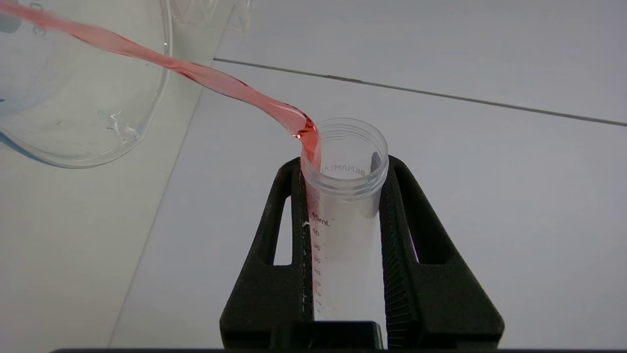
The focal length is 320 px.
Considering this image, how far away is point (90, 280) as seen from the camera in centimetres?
25.5

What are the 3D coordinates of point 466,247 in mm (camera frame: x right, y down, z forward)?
(158, 71, 335)

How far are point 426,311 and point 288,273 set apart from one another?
0.149 feet

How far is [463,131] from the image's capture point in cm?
38.6

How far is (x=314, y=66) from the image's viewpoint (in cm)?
41.4

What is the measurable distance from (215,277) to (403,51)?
0.36 meters

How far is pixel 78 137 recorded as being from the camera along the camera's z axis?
0.717 ft

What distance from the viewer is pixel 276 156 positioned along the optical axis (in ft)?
1.20

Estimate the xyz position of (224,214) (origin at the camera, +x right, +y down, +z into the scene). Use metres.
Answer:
(-0.098, 0.036, 0.341)

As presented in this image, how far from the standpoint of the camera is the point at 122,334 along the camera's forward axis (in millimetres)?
300

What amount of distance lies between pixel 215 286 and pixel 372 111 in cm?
26.6

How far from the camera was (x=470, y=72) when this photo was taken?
0.41 m

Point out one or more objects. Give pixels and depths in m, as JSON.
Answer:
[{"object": "test tube", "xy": [343, 196], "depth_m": 0.145}]

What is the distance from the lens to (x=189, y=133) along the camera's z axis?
37.6 cm

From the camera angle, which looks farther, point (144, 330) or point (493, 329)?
point (144, 330)

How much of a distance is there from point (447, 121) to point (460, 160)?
0.05 meters

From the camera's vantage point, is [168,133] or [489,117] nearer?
[168,133]

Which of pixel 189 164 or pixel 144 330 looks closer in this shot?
pixel 144 330
